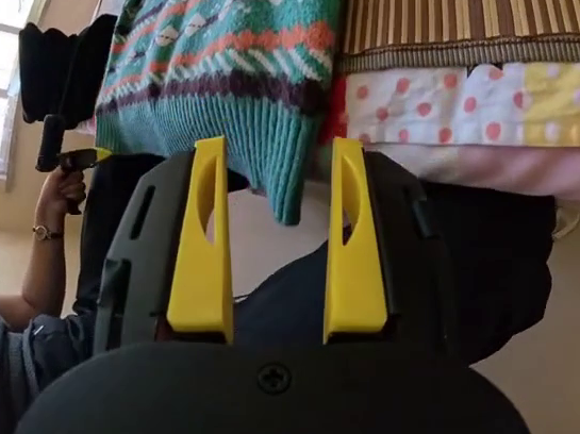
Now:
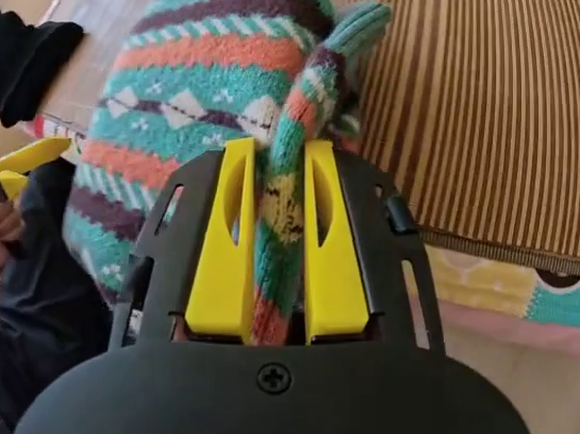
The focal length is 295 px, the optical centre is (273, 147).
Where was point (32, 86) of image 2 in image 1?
[85, 85]
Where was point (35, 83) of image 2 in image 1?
[86, 81]
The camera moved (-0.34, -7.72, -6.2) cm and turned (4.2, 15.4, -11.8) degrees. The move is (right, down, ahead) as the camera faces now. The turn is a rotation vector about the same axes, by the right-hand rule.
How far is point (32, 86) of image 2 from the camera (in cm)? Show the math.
Match in image 1: (85, 85)
Lens distortion: too large to triangulate
Depth ≈ 58.0 cm
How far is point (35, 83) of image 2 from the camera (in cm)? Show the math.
Match in image 1: (86, 81)
Lens distortion: too large to triangulate
Depth ≈ 58.3 cm
